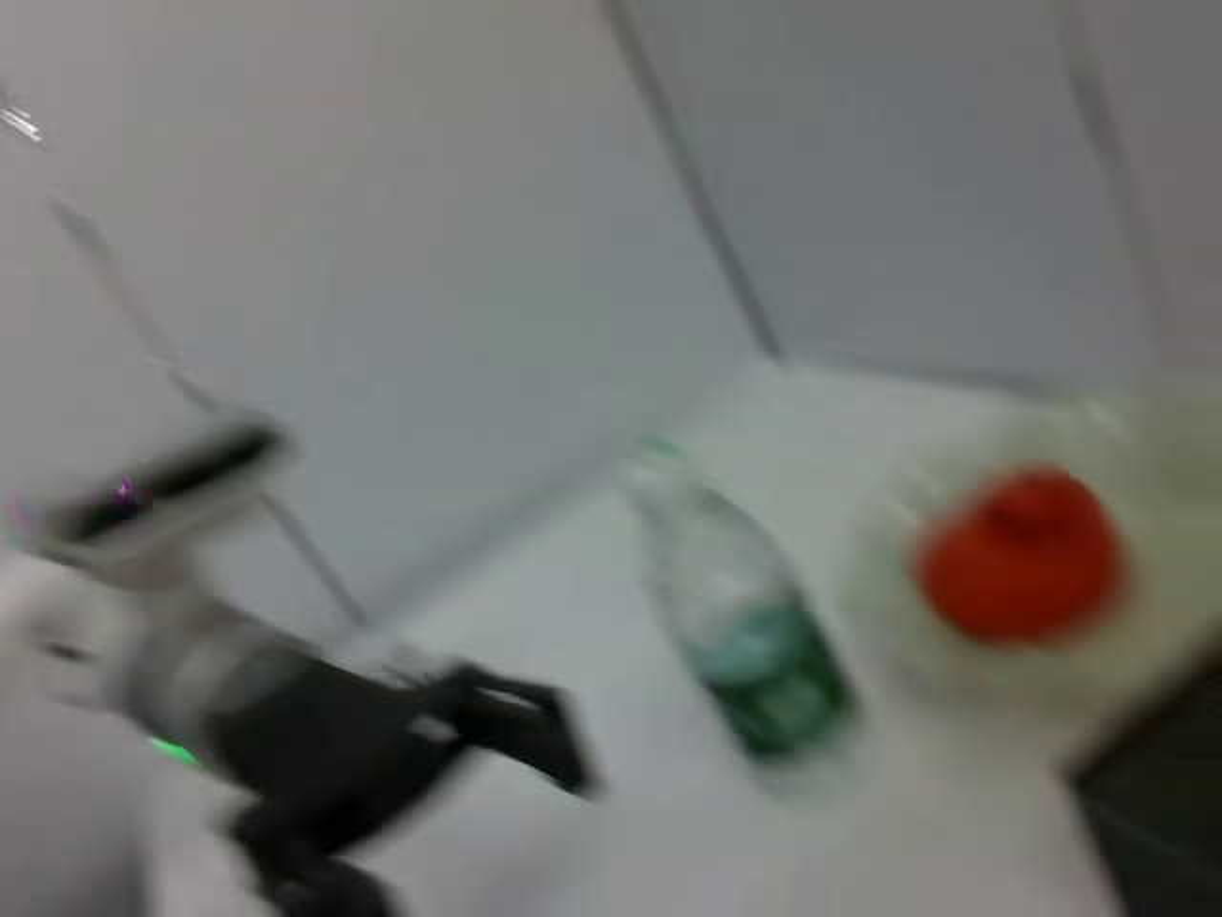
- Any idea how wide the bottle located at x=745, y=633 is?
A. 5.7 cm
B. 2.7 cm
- A
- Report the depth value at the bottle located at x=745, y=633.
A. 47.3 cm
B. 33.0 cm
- A
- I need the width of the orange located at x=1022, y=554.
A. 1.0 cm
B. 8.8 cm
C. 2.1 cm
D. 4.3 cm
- B
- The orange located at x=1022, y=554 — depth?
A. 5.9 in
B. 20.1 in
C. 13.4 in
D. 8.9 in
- B
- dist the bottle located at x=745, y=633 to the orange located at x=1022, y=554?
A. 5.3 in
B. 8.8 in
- A
